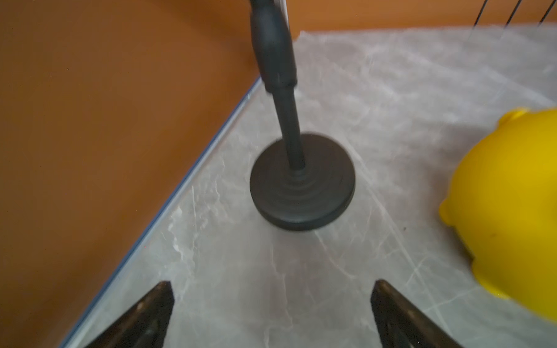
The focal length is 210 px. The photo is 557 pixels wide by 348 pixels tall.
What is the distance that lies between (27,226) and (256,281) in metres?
0.204

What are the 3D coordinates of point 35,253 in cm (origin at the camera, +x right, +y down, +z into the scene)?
(-22.1, 6.8, 18.2)

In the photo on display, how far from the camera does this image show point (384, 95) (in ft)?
0.920

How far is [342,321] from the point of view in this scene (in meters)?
0.155

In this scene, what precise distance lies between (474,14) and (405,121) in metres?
0.242

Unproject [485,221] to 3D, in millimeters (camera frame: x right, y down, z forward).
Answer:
(115, 25, 118)

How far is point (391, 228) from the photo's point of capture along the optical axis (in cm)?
18.5

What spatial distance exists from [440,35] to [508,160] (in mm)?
318

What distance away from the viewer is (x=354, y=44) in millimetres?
365

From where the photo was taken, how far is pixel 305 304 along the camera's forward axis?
0.167m

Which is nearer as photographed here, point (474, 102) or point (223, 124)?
point (474, 102)

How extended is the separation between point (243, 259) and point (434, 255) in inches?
6.33

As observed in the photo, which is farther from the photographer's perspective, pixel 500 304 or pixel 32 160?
pixel 32 160

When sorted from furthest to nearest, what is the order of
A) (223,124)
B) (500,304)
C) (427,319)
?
1. (223,124)
2. (500,304)
3. (427,319)

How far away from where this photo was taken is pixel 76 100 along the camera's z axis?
184 millimetres

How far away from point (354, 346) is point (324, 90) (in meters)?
0.283

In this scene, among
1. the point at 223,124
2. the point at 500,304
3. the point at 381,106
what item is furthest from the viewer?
the point at 223,124

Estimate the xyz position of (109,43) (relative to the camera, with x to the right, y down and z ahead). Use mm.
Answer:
(-163, -118, 196)

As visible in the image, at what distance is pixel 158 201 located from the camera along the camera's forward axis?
268 millimetres

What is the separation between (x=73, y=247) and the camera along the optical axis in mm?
206

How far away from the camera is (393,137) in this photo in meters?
0.239

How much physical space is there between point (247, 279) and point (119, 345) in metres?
0.134

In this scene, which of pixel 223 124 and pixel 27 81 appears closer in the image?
pixel 27 81
